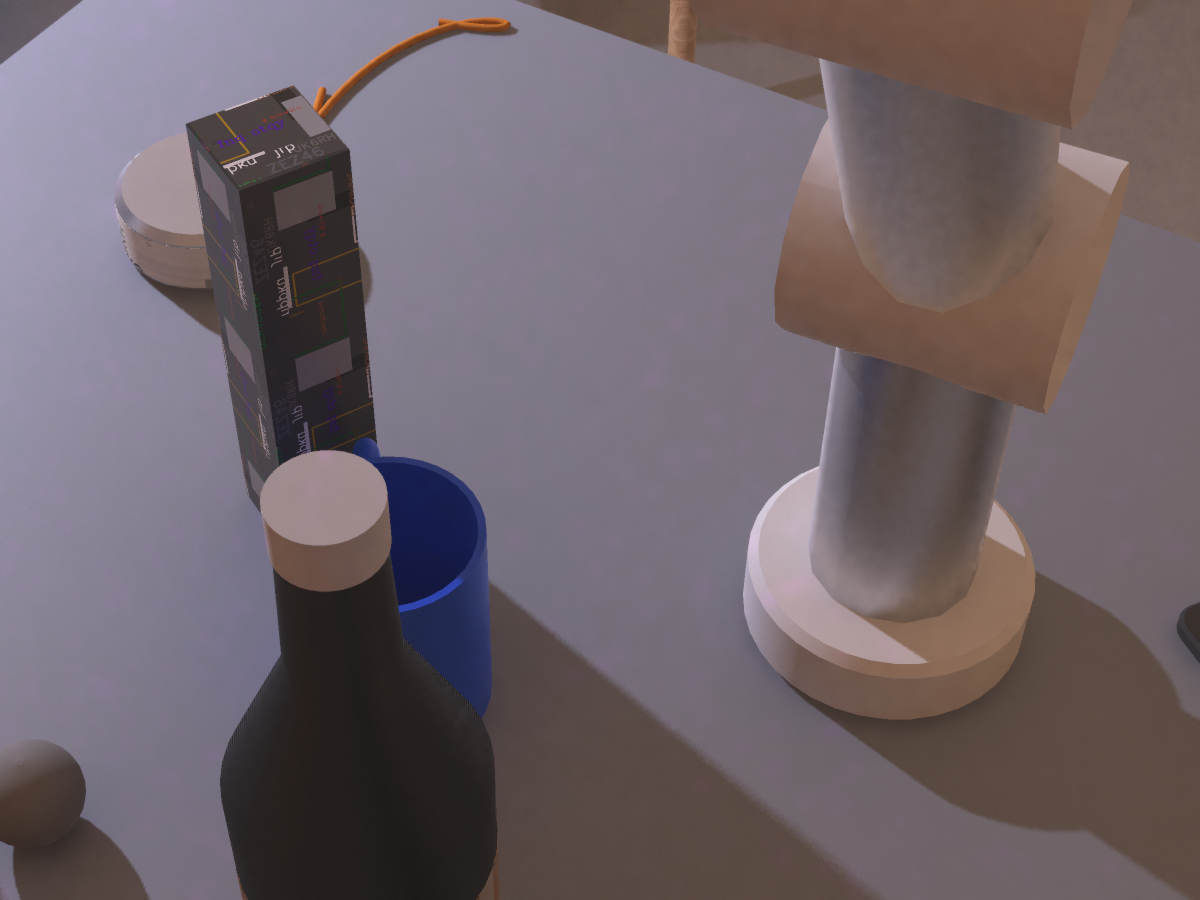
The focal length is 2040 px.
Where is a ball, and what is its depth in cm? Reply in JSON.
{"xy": [38, 793], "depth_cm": 73.6}
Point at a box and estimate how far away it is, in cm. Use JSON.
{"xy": [284, 279], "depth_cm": 74.8}
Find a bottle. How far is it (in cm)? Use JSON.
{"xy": [352, 719], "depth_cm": 52.0}
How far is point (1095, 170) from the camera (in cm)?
66.0
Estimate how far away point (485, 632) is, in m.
0.78
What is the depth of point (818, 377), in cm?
93.6
